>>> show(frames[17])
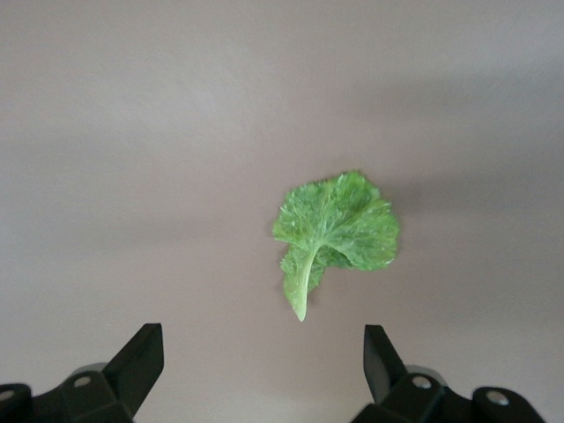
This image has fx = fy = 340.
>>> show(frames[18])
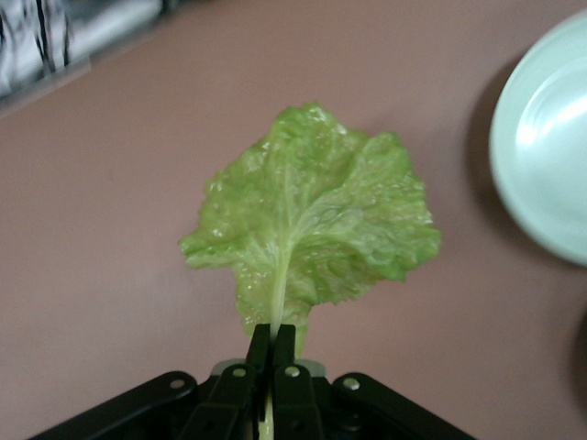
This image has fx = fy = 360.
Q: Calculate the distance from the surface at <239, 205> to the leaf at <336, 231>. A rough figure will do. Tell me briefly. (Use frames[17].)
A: Roughly 111 millimeters in a straight line.
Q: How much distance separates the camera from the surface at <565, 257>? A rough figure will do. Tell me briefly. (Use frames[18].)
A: The camera is 302 millimeters from the surface at <565, 257>.
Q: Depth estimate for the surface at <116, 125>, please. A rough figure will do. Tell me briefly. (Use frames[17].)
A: Maybe 370 millimeters.
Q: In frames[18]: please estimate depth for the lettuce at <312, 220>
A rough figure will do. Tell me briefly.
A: Roughly 162 millimeters.
